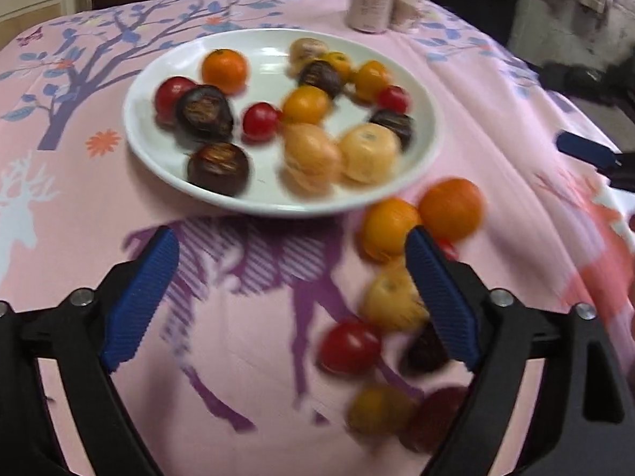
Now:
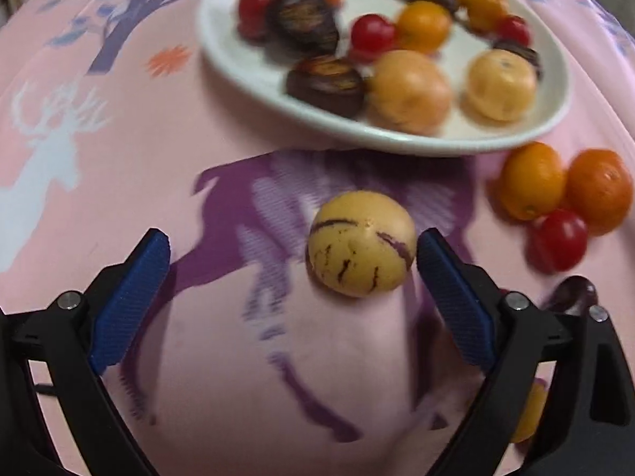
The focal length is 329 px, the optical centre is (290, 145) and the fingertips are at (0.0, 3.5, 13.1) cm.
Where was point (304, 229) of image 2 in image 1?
[204, 276]
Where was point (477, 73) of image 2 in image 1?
[343, 146]
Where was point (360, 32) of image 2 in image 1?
[250, 119]
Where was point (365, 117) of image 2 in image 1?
[249, 190]
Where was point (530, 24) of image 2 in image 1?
[410, 92]
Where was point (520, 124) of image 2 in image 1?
[381, 182]
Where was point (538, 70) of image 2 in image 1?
[406, 134]
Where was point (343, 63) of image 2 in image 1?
[231, 148]
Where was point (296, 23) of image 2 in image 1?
[198, 116]
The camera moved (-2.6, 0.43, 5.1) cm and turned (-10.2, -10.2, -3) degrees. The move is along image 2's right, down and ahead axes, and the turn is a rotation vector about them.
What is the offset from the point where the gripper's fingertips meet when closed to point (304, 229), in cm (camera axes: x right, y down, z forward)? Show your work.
Same point in image 1: (204, 276)
Lens distortion: too large to triangulate
Depth ≈ 13.8 cm
Right of the camera = (x - centre x) * depth / focal length = (304 - 290) * 13.8 / 329 = 0.6 cm
Down from the camera = (y - centre y) * depth / focal length = (229 - 145) * 13.8 / 329 = 3.5 cm
From the fingertips = (right, down, depth) - fingertips = (0.6, 3.5, 13.8) - (0.0, 3.5, 13.1) = (0.6, 0.0, 0.7) cm
Between the fingers? maybe
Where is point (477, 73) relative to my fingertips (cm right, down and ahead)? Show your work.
Same point in image 1: (343, 146)
Lens distortion: too large to triangulate
Depth ≈ 14.7 cm
Right of the camera ≈ 9.6 cm
Down from the camera ≈ -3.7 cm
From the fingertips = (right, down, depth) - fingertips = (9.6, -3.7, 14.7) - (0.0, 3.5, 13.1) = (9.6, -7.2, 1.6) cm
Between the fingers? no
